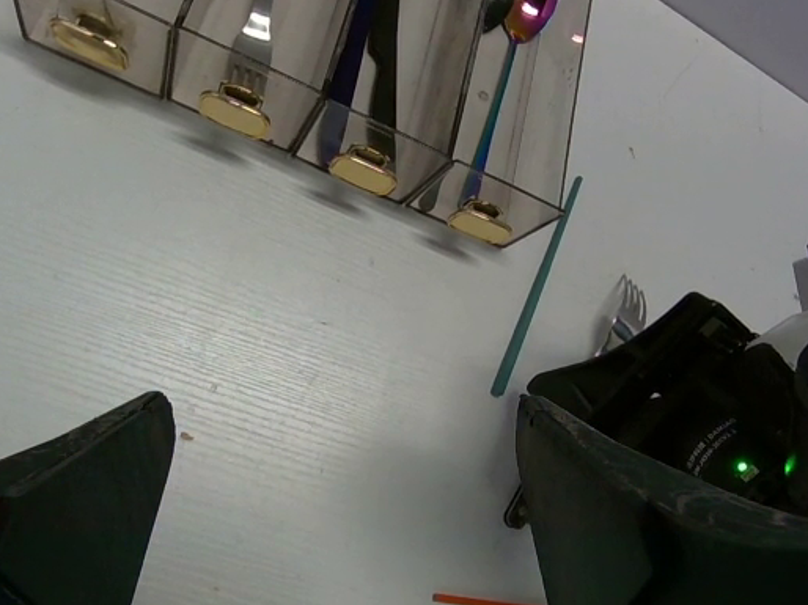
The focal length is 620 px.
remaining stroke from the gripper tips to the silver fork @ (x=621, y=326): 209 mm
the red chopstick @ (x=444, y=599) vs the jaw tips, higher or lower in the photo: lower
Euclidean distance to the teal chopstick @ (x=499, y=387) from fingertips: 270 mm
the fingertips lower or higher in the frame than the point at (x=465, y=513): higher
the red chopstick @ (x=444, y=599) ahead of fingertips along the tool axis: 29 mm
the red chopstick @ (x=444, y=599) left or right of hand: right
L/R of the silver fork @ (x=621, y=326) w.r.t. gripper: right
